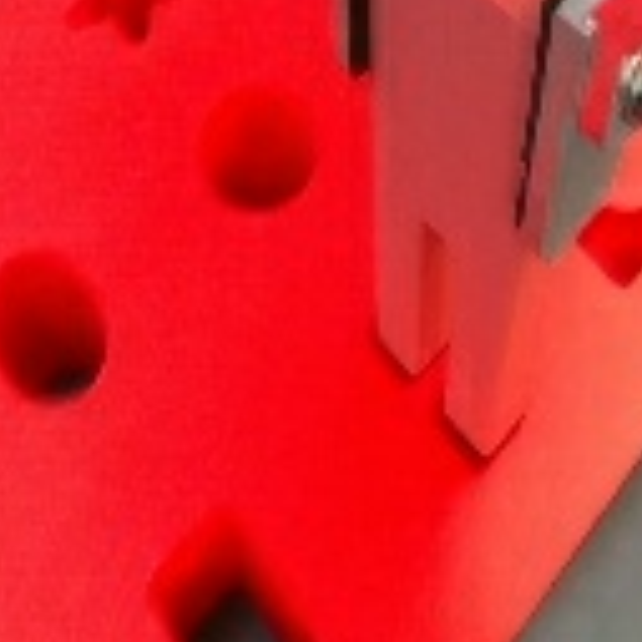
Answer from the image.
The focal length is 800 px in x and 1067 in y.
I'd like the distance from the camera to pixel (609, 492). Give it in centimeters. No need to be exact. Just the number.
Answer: 19
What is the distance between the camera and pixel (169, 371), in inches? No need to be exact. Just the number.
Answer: 8
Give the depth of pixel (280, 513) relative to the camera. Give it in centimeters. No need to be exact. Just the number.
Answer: 19
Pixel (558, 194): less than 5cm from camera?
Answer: No
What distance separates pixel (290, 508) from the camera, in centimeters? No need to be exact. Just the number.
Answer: 19
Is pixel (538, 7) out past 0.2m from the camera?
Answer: No
